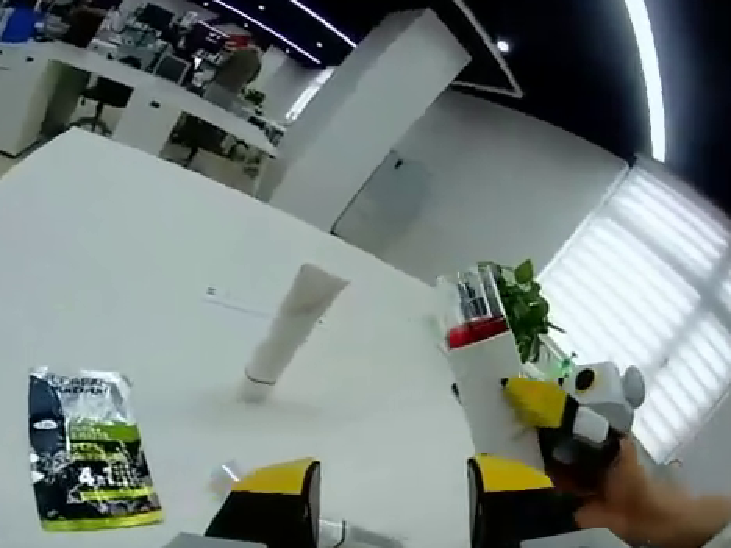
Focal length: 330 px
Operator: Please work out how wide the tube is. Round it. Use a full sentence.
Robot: In reality, the tube is 4cm wide.
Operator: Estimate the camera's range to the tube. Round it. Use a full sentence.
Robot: In camera coordinates, the tube has a depth of 34cm.
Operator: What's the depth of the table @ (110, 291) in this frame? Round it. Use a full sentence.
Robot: The table sits 30cm from the camera.
